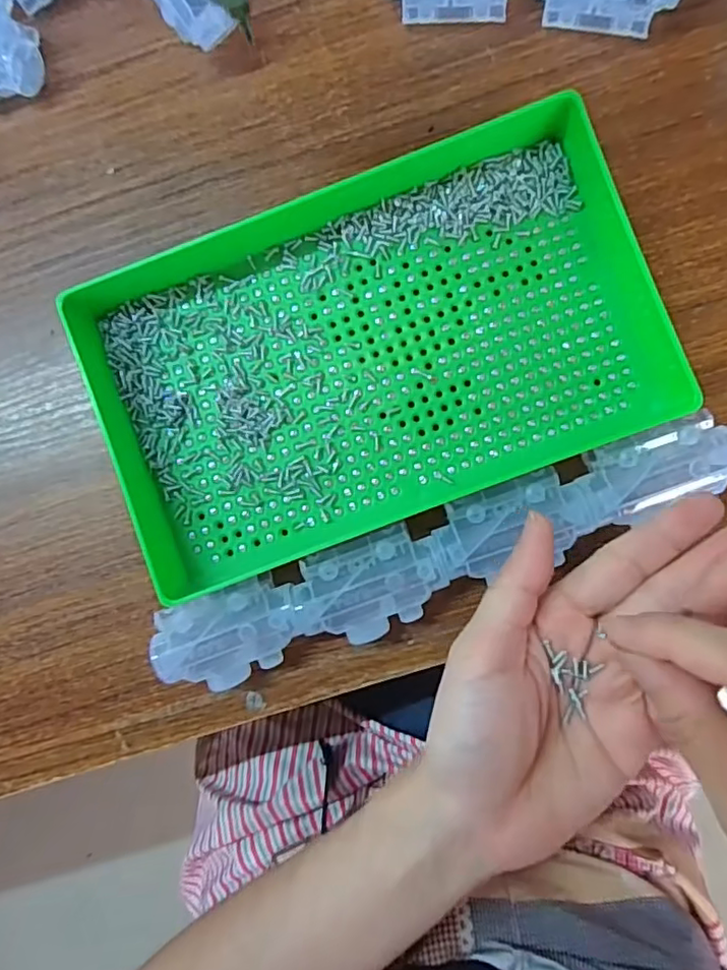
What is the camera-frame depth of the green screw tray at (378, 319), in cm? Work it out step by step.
Edge pixels: (105, 445), (639, 243)
True size parallel to the image plane ~ 26.4 cm
Apparent size = sqrt((639 - 105)**2 + (445 - 243)**2) = 571 px
Focal length ~ 590 px
Distance from the camera = focal length * true size / apparent size = 590 * 26.4 / 571 = 27.3 cm
